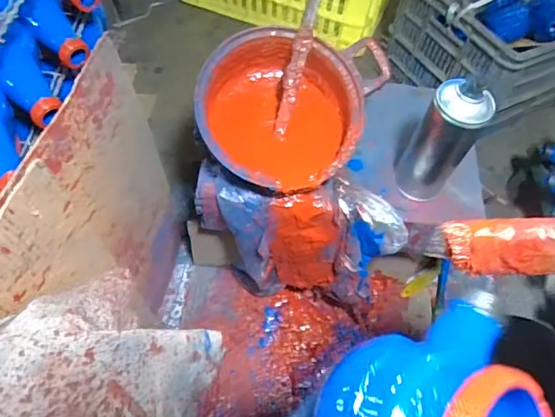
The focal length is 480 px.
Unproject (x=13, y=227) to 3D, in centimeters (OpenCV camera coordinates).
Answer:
(-21.9, 1.6, 39.6)

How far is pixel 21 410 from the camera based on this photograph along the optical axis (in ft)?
1.058

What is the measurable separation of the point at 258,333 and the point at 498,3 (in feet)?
2.675

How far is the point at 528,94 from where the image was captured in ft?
3.266

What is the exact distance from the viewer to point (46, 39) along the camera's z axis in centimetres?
52.3

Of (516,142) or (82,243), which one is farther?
(516,142)

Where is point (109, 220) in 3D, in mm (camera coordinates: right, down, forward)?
(-200, 15, 569)

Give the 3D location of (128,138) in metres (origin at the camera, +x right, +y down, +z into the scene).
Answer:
(-0.177, -0.083, 0.568)

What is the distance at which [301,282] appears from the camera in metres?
0.740

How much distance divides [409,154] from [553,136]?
659 millimetres

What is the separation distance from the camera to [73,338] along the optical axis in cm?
35.6

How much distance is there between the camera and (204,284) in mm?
828

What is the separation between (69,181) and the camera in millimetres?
477

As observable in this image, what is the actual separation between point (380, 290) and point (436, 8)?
55.0 cm

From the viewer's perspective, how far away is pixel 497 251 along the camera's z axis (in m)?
0.241

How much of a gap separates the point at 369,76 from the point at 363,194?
0.555 feet

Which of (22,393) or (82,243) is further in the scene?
(82,243)

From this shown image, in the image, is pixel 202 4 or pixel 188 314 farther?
pixel 202 4

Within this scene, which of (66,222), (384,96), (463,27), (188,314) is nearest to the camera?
(66,222)

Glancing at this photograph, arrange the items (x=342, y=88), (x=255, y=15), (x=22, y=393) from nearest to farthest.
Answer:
1. (x=22, y=393)
2. (x=342, y=88)
3. (x=255, y=15)

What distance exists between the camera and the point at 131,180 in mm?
594

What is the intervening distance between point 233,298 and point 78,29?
0.469 m

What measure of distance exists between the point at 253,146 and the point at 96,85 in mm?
196
